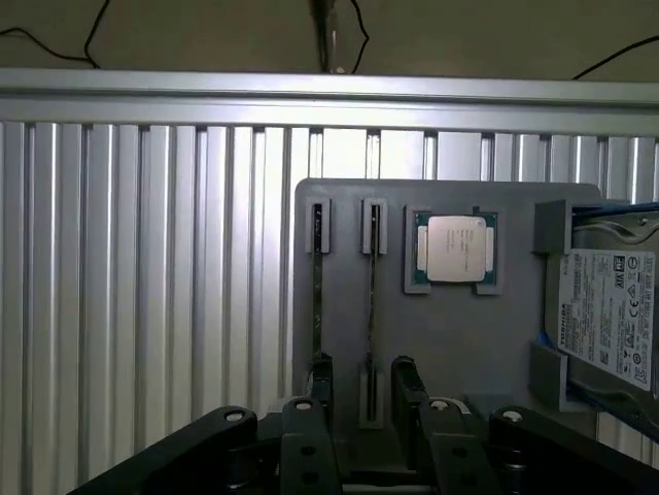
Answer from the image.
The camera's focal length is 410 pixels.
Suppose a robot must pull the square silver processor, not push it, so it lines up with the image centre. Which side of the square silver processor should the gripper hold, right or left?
left

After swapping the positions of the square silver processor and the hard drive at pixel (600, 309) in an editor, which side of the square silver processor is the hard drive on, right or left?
left

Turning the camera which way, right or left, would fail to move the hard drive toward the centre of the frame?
left

